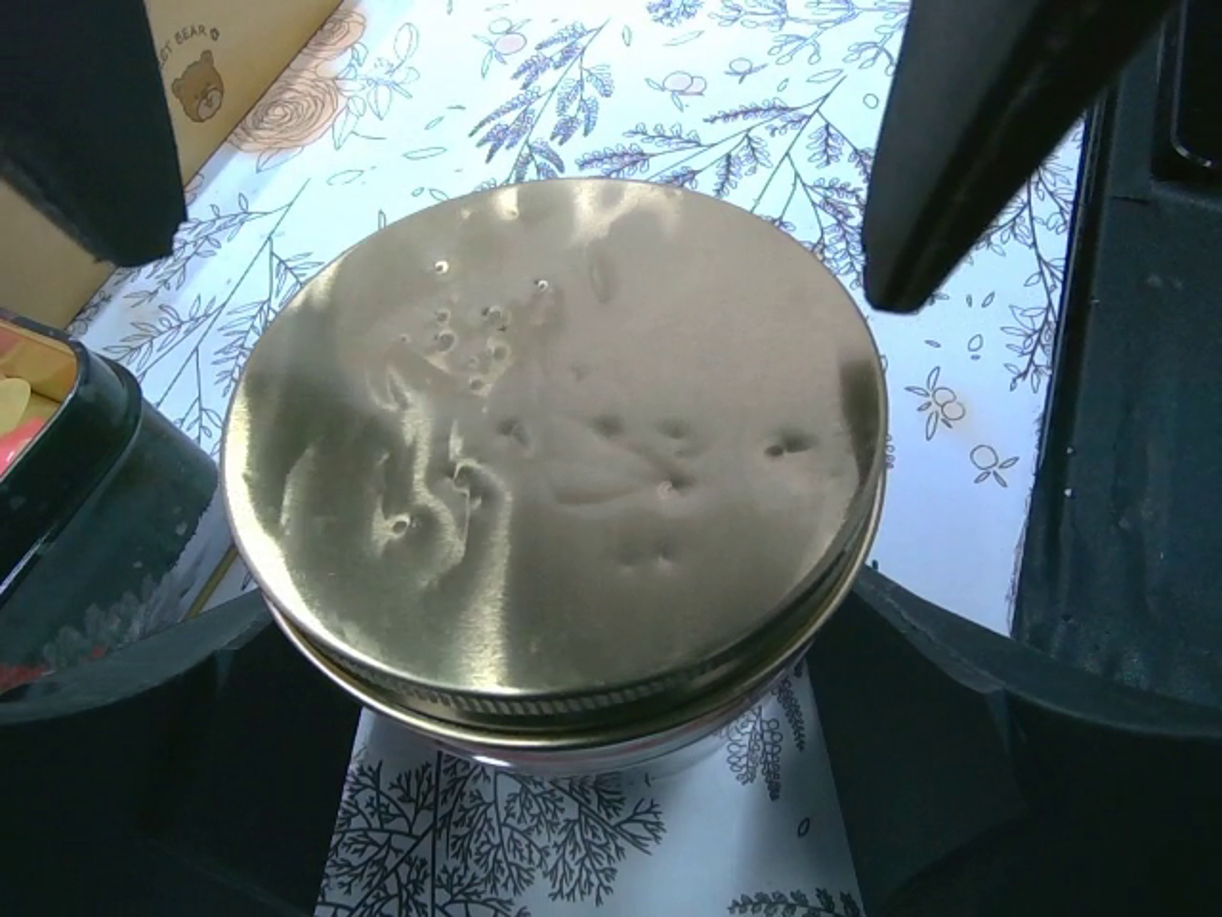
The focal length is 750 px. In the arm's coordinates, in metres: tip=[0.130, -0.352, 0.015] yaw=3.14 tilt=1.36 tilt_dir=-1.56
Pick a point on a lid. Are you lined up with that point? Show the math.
Lid: at (554, 449)
Going straight down, the gripper lands at: (588, 556)
Offset right in the image: about 0.002 m
Offset up in the image: about -0.012 m, after correcting for the viewing angle (in raw pixels, the point is above the landing spot)
Image right, in the arm's axes = (cos(yaw), sin(yaw)) = (cos(3.14), sin(3.14)) = (-1.000, 0.002)
Image up, in the arm's axes = (-sin(yaw), cos(yaw)) = (-0.002, -1.000)
Move = offset right * image right + offset up * image up = 0.002 * (-1.000, 0.002) + (-0.012) * (-0.002, -1.000) = (-0.002, 0.012) m
New position = tip + move = (0.130, -0.352) + (-0.002, 0.012) = (0.128, -0.340) m
Distance to move = sqrt((-0.002)^2 + 0.012^2) = 0.012 m
Lined up (within 0.02 m)? 0.012 < 0.02, so yes
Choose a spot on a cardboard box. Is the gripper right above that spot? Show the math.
Cardboard box: at (222, 48)
Going straight down, the gripper lands at: (588, 556)
Offset right in the image: about -0.111 m
Offset up in the image: about 0.161 m
Image right, in the arm's axes = (cos(yaw), sin(yaw)) = (cos(3.14), sin(3.14)) = (-1.000, 0.002)
Image up, in the arm's axes = (-sin(yaw), cos(yaw)) = (-0.002, -1.000)
Move = offset right * image right + offset up * image up = -0.111 * (-1.000, 0.002) + 0.161 * (-0.002, -1.000) = (0.111, -0.161) m
New position = tip + move = (0.130, -0.352) + (0.111, -0.161) = (0.241, -0.513) m
Distance to move = sqrt(0.111^2 + (-0.161)^2) = 0.196 m
Lined up (within 0.02 m)? 0.196 >= 0.02, so no
